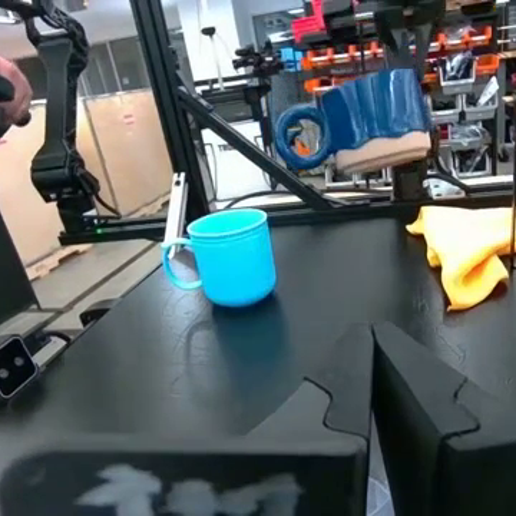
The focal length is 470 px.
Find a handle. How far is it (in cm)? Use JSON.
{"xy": [188, 285], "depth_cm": 56.5}
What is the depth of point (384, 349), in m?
0.086
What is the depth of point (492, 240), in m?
0.524
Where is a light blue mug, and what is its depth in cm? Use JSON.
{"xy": [230, 245], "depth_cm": 48.0}
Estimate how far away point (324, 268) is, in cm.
59.2
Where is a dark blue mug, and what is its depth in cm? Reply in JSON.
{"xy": [370, 115], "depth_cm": 46.7}
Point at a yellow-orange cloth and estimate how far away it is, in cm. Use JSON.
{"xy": [466, 234], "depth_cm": 54.8}
